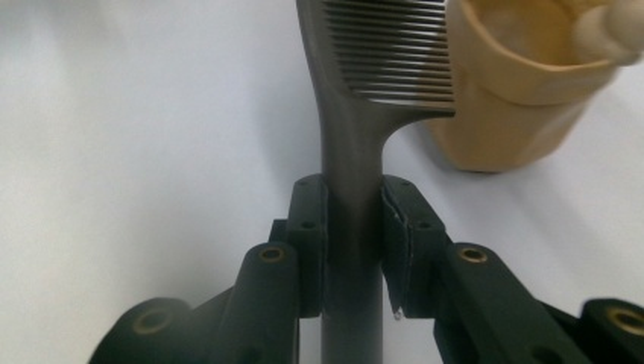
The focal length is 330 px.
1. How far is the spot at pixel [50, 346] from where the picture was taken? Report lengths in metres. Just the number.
0.160
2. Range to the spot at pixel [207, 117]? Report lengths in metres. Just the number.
0.211
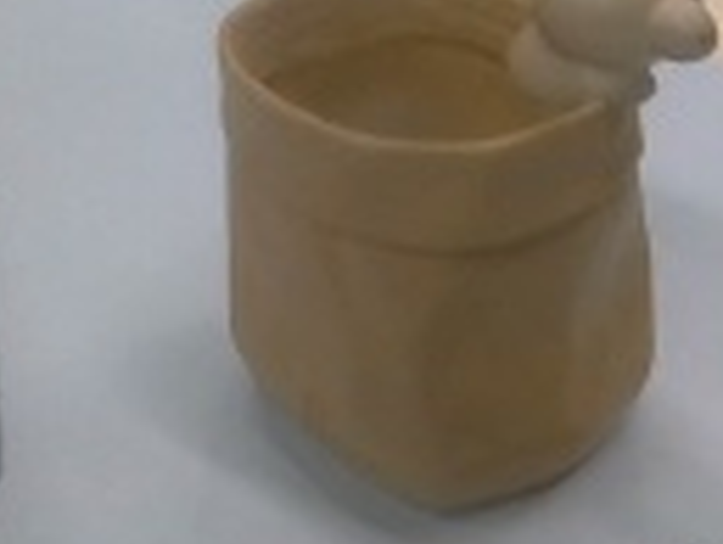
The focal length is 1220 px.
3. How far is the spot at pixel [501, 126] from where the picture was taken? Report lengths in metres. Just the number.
0.247
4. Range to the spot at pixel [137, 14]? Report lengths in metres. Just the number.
0.400
